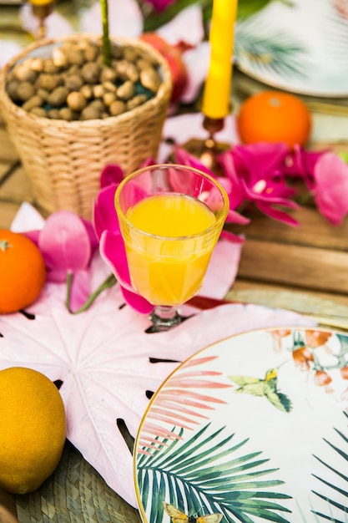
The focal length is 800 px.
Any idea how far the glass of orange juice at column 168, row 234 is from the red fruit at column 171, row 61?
28.8 centimeters
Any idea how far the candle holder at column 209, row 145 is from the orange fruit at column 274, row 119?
6.5 centimeters
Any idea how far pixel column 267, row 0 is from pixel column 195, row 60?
13.7 centimeters
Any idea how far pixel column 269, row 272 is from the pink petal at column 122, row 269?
13.8 centimeters
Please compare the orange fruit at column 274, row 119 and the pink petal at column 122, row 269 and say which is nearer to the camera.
The pink petal
